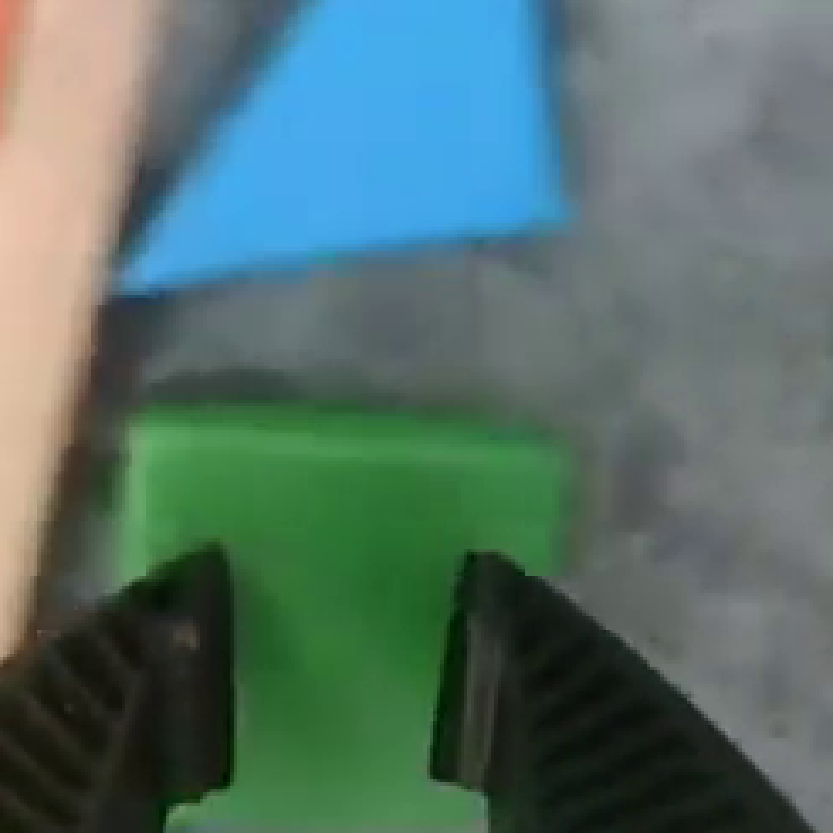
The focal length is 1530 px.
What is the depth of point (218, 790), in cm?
11.5
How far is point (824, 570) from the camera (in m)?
0.130
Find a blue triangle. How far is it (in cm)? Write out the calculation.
Location: (394, 89)
Endpoints: (299, 7), (563, 191)
Span in the image = √((563 - 299)² + (191 - 7)²) = 322 px
Real span ≈ 2.3 cm
Distance from the camera = focal length · real span / span in the image = 1530 · 2.3 / 322 = 10.9 cm
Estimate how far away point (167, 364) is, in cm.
12.3
